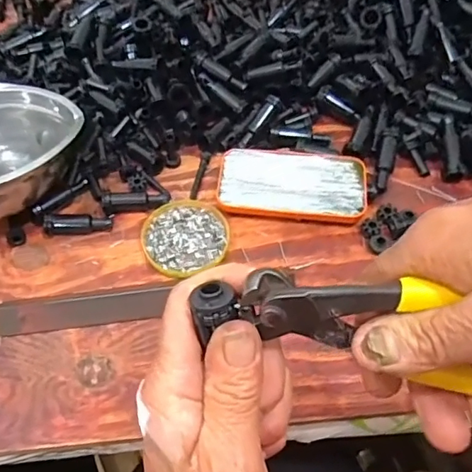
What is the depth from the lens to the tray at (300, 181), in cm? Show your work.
Opposite edges: (218, 179), (367, 193)
Actual size across the view ≈ 15.2 cm
Size in the image = sqrt((367 - 218)^2 + (193 - 179)^2) = 150 px
Focal length ≈ 510 px
Depth = focal length * actual size / size in the image = 510 * 15.2 / 150 = 51.7 cm
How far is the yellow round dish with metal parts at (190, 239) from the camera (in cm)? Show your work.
Opposite edges: (140, 237), (230, 238)
Actual size across the view ≈ 8.8 cm
Size in the image = sqrt((230 - 140)^2 + (238 - 237)^2) = 90 px
Depth = focal length * actual size / size in the image = 510 * 8.8 / 90 = 49.9 cm
